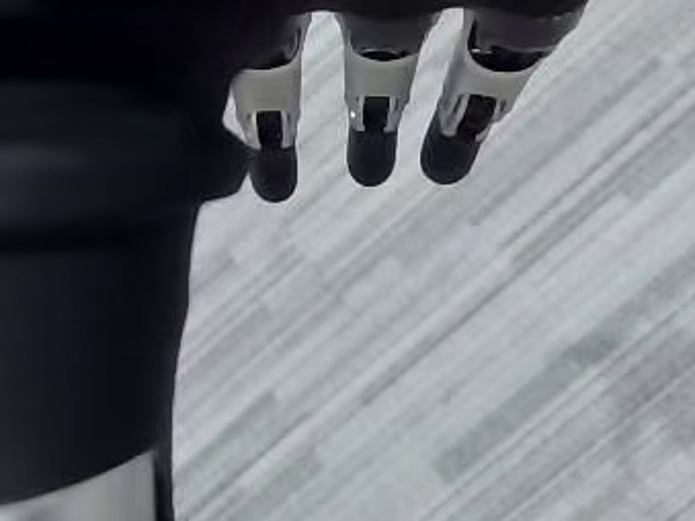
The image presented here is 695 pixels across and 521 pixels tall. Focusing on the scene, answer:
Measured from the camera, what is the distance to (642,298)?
61.7 cm

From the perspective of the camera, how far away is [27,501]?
86 mm

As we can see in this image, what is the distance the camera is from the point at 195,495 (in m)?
0.698

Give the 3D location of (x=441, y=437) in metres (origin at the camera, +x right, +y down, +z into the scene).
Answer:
(0.095, 0.181, 0.626)

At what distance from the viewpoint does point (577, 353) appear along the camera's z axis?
0.616 metres

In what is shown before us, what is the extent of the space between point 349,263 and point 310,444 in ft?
0.723

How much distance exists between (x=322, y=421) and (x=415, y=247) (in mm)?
227

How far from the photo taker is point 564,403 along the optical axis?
600 millimetres

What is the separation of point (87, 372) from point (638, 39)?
805 mm

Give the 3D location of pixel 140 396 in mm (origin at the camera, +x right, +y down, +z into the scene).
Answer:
(-23, 15, 67)

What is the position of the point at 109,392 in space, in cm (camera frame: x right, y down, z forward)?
(-2.5, 1.4, 6.3)

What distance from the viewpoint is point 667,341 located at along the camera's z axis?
0.592 m

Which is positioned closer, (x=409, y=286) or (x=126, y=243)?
(x=126, y=243)

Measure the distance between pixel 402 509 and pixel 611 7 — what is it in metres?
0.621

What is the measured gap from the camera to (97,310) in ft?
0.187

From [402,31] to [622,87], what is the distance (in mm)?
697

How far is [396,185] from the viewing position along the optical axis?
2.563 feet

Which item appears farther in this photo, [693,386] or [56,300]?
[693,386]

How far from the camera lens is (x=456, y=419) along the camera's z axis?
2.061 ft

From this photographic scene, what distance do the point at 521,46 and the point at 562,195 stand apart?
2.030 feet
